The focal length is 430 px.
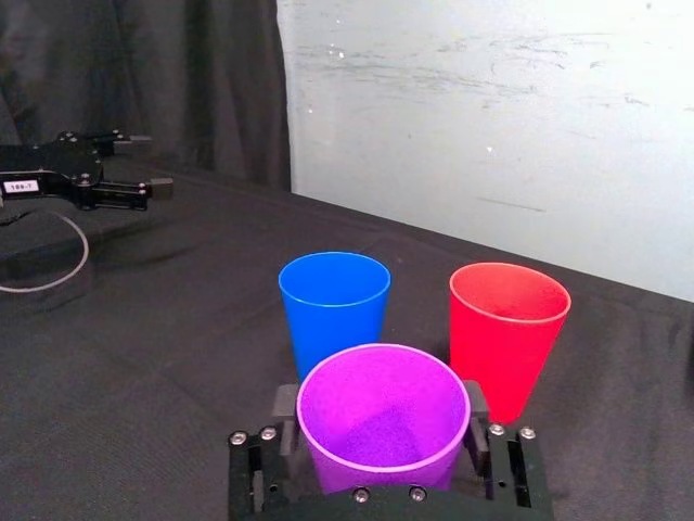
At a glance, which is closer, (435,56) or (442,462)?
(442,462)

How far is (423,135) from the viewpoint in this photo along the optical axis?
0.788 meters

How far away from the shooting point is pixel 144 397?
0.885 feet

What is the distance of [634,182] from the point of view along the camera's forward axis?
0.619 metres

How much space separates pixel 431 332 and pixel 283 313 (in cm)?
12.2

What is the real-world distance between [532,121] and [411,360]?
2.035 feet

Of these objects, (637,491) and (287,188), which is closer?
(637,491)

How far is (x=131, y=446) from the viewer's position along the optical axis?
0.775 feet

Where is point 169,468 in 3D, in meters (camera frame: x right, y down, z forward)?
(-0.096, 0.107, 0.225)

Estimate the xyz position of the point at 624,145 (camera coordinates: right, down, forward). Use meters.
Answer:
(0.394, -0.175, 0.611)

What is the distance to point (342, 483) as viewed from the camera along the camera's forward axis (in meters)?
0.146

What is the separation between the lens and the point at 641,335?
1.098 feet

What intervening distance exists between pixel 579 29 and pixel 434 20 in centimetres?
22.6

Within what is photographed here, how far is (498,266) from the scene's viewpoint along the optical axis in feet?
0.858

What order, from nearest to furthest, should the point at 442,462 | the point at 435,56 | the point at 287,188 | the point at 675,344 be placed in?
the point at 442,462 < the point at 675,344 < the point at 435,56 < the point at 287,188

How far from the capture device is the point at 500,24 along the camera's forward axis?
2.124ft

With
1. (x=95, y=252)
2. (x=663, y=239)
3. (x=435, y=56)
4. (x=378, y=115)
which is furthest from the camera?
(x=378, y=115)

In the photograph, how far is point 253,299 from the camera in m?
0.375

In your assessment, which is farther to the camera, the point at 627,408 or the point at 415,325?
the point at 415,325

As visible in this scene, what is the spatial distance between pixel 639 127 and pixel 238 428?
65.0 cm

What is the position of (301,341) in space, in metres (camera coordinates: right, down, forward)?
(-0.028, 0.042, 0.242)

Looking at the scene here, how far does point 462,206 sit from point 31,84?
74.5cm

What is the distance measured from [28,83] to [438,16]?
0.664 metres
